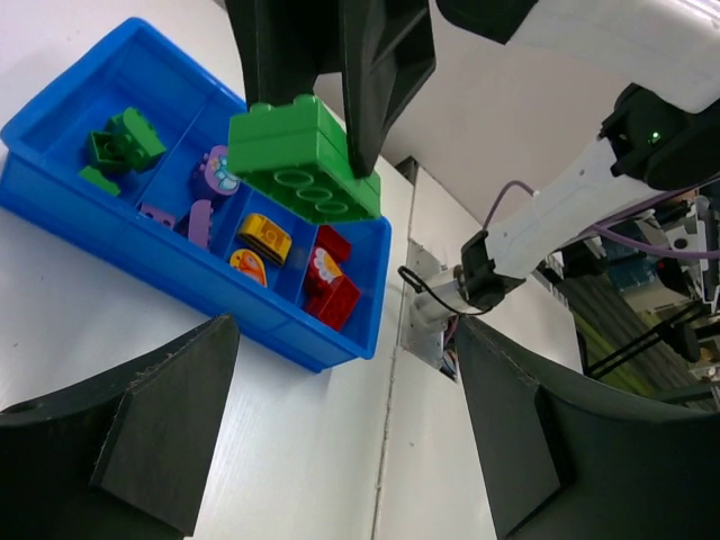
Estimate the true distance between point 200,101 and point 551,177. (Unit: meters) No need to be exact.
Approx. 0.65 meters.
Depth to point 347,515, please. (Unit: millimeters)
Approx. 448 millimeters.
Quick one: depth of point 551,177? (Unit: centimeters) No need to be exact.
Approx. 84 centimeters.
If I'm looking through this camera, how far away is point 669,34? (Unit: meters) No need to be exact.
Approx. 0.29 meters.
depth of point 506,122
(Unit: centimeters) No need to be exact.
Approx. 76 centimeters.
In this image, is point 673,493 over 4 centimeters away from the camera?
Yep.
